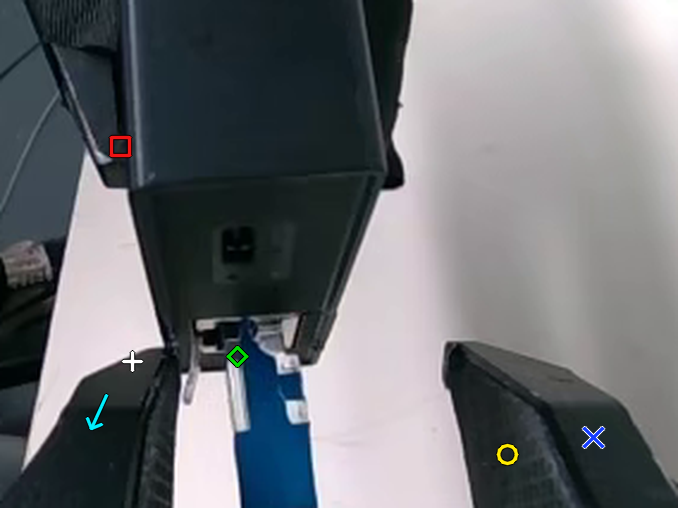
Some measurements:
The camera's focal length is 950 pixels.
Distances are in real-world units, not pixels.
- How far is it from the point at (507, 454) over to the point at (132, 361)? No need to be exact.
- around 3 centimeters
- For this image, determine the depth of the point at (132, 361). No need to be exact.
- around 8 centimeters
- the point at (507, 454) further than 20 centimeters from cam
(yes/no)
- no
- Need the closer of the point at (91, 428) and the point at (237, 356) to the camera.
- the point at (91, 428)
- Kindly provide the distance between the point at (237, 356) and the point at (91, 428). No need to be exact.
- around 3 centimeters
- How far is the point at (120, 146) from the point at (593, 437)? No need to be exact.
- around 5 centimeters
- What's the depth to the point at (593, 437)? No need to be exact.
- around 8 centimeters
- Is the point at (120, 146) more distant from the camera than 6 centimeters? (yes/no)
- yes
